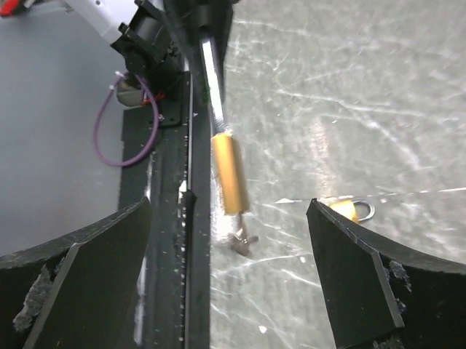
What's the along-axis gap between the gripper tips and the key near (242,241)?
0.112m

Based on this wrist cam shot, is the key near (242,241) left of where the TCP is now?
no

